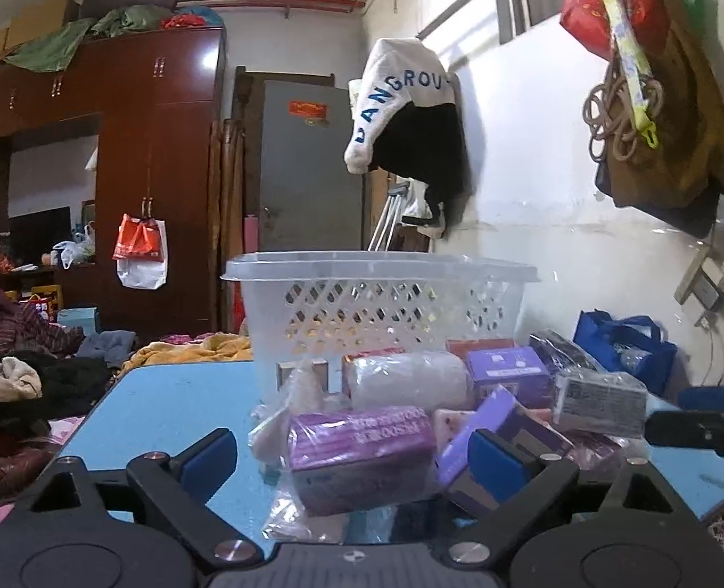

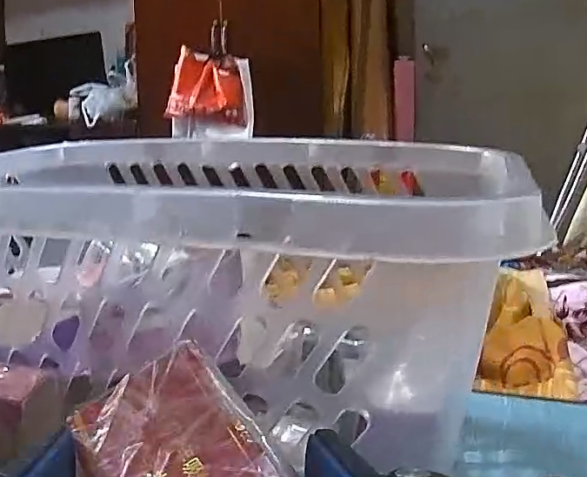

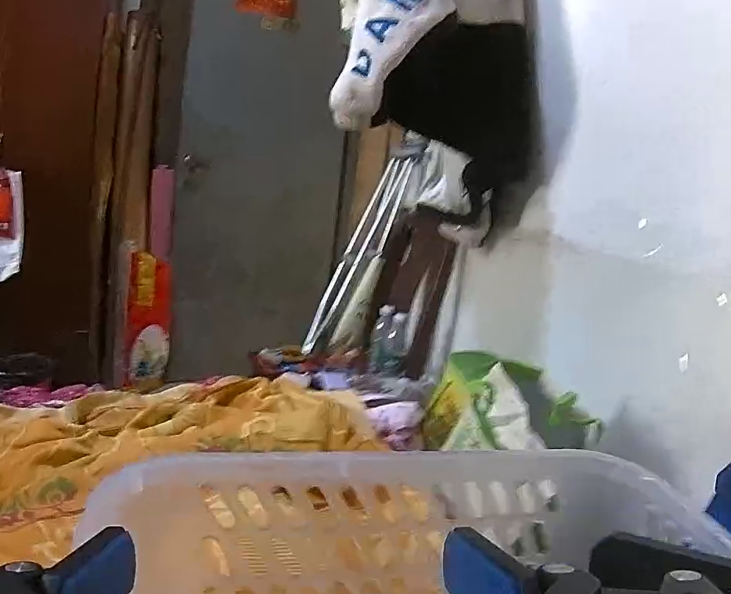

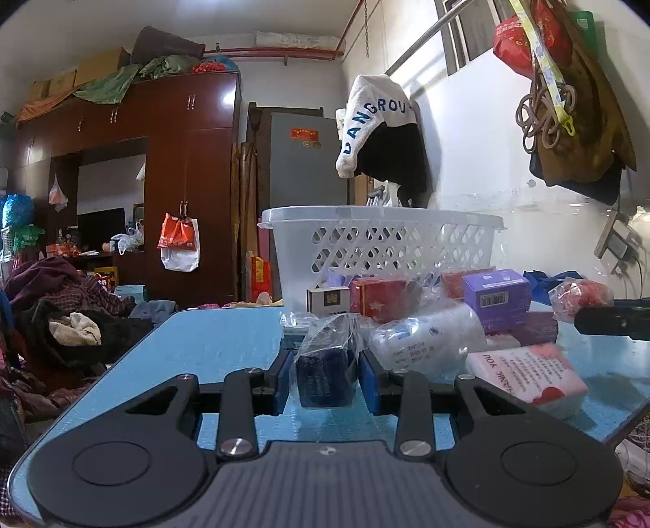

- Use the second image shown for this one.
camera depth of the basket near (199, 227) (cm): 18.2
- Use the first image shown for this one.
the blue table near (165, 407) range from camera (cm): 32.0
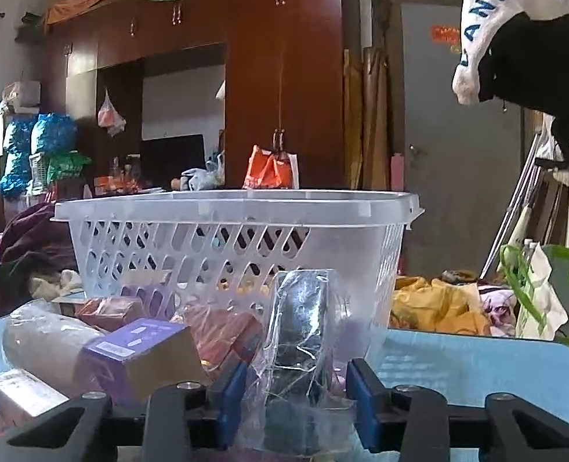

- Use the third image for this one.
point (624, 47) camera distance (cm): 99.6
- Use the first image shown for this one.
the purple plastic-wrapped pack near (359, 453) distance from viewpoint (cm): 14.8
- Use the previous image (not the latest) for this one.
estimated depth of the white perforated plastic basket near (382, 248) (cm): 29.6
